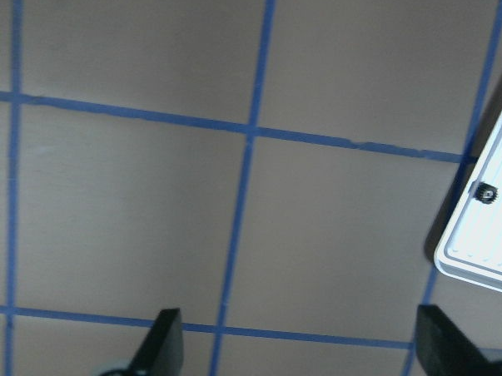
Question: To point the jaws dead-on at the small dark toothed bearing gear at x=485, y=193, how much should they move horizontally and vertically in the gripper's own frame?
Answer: right 0.232 metres, up 0.008 metres

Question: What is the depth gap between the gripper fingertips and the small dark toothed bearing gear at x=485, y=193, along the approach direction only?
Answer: 0.278 metres

